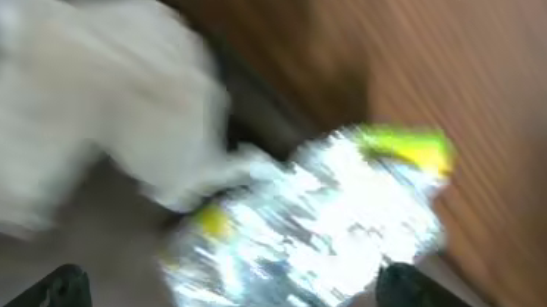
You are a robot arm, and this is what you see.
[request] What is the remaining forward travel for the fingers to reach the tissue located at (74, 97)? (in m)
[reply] ~0.023 metres
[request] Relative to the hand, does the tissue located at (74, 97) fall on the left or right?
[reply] left
